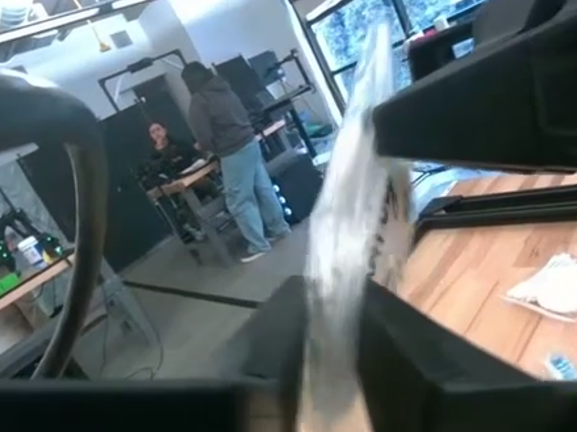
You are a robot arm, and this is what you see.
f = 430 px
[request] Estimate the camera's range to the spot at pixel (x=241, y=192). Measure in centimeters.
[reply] approx. 356.6 cm
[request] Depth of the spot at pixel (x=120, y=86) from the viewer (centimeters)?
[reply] approx. 396.0 cm
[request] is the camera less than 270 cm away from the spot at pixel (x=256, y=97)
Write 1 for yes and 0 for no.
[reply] 0
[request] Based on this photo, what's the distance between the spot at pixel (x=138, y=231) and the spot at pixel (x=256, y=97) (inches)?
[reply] approx. 71.8 in
